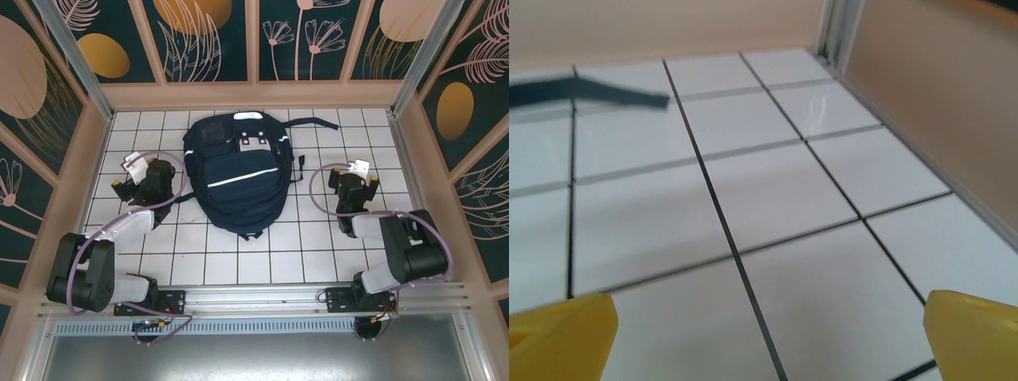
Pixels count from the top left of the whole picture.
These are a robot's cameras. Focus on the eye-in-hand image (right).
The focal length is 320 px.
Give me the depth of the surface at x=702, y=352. Its depth is about 16.5 cm.
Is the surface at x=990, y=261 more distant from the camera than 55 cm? no
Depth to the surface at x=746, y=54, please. Roughly 42.2 cm.
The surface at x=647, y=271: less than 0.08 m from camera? no
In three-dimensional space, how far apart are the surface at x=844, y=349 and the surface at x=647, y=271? Approximately 12.5 cm.
